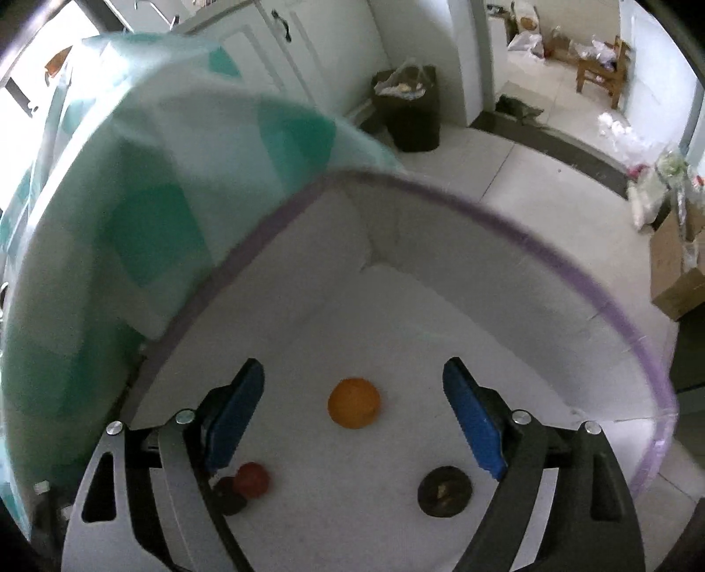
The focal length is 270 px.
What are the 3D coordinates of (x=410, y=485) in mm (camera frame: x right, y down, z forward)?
(45, 153, 169)

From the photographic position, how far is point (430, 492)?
14.6cm

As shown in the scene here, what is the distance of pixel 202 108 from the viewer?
8.6 centimetres

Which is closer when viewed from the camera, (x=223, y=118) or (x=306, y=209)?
(x=223, y=118)

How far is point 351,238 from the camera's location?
221 millimetres

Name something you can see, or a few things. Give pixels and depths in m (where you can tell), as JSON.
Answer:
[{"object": "dark fruit", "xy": [228, 495]}, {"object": "black bin", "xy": [408, 110], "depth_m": 0.694}, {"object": "red fruit", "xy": [251, 480], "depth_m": 0.188}, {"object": "green-and-white checked tablecloth", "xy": [146, 211], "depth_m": 0.095}, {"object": "white cloth", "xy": [397, 317], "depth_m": 0.229}, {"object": "orange", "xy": [354, 403], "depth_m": 0.187}]

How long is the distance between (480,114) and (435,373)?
1219 millimetres

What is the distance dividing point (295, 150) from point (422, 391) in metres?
0.195

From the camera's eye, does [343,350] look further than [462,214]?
Yes

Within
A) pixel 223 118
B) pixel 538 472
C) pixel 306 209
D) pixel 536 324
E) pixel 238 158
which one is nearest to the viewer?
pixel 538 472

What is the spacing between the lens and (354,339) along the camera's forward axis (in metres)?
0.233

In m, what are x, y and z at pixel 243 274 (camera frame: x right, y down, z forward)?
(-0.074, -0.011, 0.172)

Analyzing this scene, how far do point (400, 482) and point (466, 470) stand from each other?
53 millimetres

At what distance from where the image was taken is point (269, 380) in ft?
0.797

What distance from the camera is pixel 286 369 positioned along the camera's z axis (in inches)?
9.53

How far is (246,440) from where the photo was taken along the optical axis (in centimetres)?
22.5

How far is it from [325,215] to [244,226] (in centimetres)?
6.0

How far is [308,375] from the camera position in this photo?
0.233m
